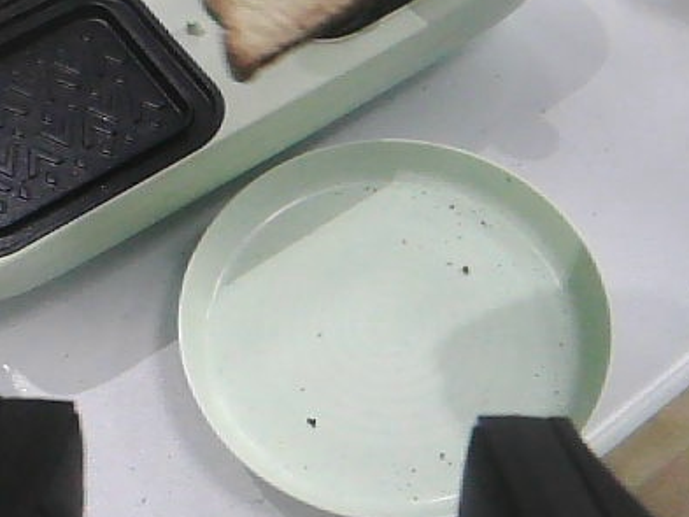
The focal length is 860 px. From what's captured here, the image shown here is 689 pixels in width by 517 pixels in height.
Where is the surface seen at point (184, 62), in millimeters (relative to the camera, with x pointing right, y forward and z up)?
(-74, 398, 92)

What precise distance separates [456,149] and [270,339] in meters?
0.129

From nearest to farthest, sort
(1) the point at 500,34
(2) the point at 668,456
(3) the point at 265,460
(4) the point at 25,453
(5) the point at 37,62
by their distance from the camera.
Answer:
(4) the point at 25,453 → (3) the point at 265,460 → (5) the point at 37,62 → (1) the point at 500,34 → (2) the point at 668,456

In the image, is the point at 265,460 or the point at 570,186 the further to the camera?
the point at 570,186

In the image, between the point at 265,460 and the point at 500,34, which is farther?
the point at 500,34

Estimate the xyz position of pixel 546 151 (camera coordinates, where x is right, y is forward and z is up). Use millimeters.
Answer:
(101, 445, 54)

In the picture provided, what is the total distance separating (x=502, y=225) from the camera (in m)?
0.414

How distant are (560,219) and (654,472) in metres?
0.871

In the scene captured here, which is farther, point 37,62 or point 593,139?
point 593,139

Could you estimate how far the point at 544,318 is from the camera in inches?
15.33

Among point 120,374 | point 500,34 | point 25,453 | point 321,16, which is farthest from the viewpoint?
point 500,34

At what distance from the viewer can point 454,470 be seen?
35.3cm

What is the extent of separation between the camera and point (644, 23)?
489 mm

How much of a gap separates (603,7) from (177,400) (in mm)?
321

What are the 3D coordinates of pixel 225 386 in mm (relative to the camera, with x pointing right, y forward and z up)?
(-52, 370, -56)

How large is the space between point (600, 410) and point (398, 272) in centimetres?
10.5

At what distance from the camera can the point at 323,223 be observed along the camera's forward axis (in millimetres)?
415

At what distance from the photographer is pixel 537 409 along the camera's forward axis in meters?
0.368

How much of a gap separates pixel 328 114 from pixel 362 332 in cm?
10.6

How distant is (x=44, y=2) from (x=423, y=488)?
293 mm

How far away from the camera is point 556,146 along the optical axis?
446mm

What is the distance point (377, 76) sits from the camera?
412mm

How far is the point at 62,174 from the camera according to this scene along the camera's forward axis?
14.47 inches
